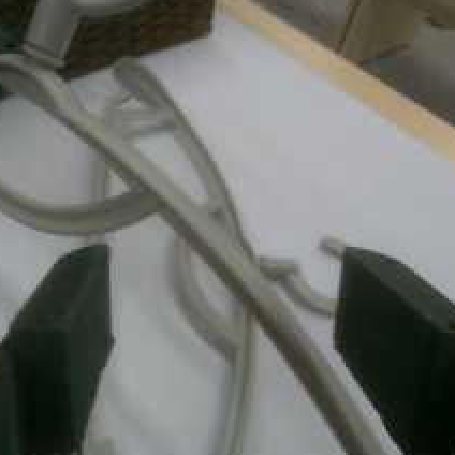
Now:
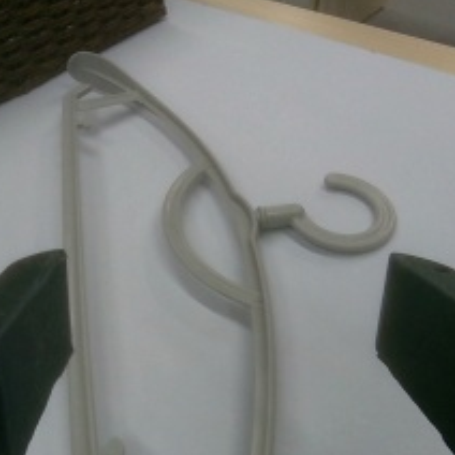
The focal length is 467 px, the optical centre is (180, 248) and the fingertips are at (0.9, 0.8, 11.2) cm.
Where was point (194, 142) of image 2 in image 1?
[215, 176]
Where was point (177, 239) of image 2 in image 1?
[186, 270]
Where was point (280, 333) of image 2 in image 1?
[257, 375]
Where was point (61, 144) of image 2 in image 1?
[95, 146]
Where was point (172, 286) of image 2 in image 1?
[172, 311]
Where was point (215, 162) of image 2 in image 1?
[231, 201]
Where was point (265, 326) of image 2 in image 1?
[247, 365]
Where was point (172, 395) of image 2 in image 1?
[159, 410]
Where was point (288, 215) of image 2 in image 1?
[285, 269]
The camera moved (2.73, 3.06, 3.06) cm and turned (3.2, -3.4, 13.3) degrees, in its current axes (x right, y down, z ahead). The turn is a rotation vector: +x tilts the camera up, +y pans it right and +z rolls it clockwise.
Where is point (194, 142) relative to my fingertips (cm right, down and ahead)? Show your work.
Same point in image 1: (215, 176)
Lens distortion: small
Without the rotation = (215, 176) rotated by (-3.2, 3.4, -13.3) degrees = (228, 193)
Disparity in y = 193 - 142 = 51 px
Pixels from centre = 193 - 248 = -55 px
Depth = (focal length * move down - pixels from centre * move ahead) / disparity = (467 * 3.06 - (-55) * 3.06) / 51 = (1429.02 - (-168.3)) / 51 = 1597.32 / 51 = 31.3 cm
Right of the camera = (x - centre x) * depth / focal length = (194 - 180) * 31.3 / 467 = 0.9 cm
Down from the camera = (y - centre y) * depth / focal length = (142 - 248) * 31.3 / 467 = -7.1 cm
From the fingertips = (right, down, depth) - fingertips = (0.9, -7.1, 31.3) - (0.9, 0.8, 11.2) = (0.0, -7.9, 20.1) cm
Between the fingers? no
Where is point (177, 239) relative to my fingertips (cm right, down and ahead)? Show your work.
Same point in image 1: (186, 270)
Lens distortion: small
Without the rotation = (186, 270) rotated by (-3.2, 3.4, -13.3) degrees = (222, 291)
Disparity in y = 291 - 239 = 52 px
Pixels from centre = 291 - 248 = 43 px
Depth = (focal length * move down - pixels from centre * move ahead) / disparity = (467 * 3.06 - 43 * 3.06) / 52 = (1429.02 - 131.58) / 52 = 1297.44 / 52 = 25.0 cm
Right of the camera = (x - centre x) * depth / focal length = (177 - 180) * 25.0 / 467 = -0.2 cm
Down from the camera = (y - centre y) * depth / focal length = (239 - 248) * 25.0 / 467 = -0.5 cm
From the fingertips = (right, down, depth) - fingertips = (-0.2, -0.5, 25.0) - (0.9, 0.8, 11.2) = (-1.1, -1.3, 13.8) cm
Between the fingers? no
